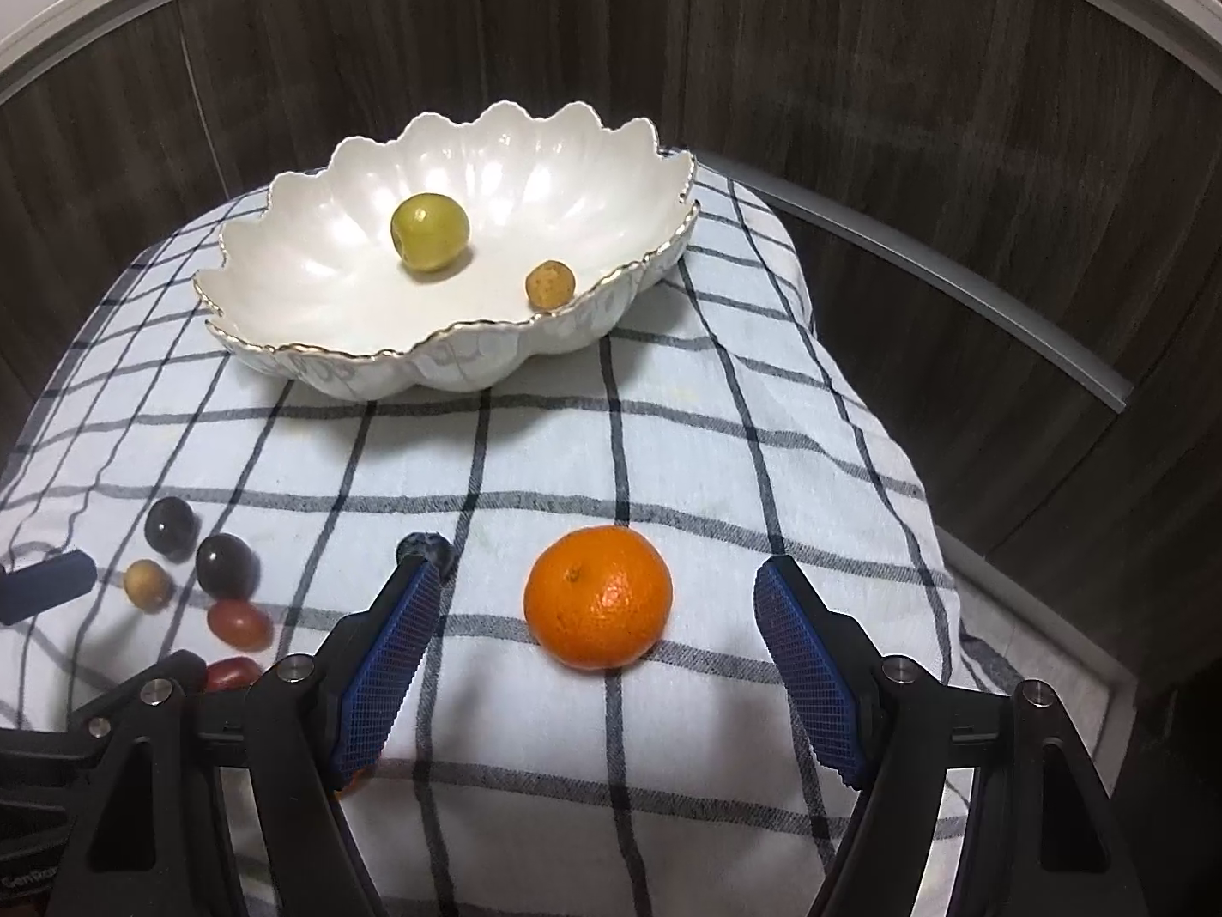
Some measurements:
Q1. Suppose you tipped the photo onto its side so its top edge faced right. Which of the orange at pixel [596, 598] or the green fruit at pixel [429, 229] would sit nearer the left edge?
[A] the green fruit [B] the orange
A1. B

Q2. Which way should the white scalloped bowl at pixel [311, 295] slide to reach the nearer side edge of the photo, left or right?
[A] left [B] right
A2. A

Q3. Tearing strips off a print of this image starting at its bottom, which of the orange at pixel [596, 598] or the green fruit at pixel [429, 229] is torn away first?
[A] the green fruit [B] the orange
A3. B

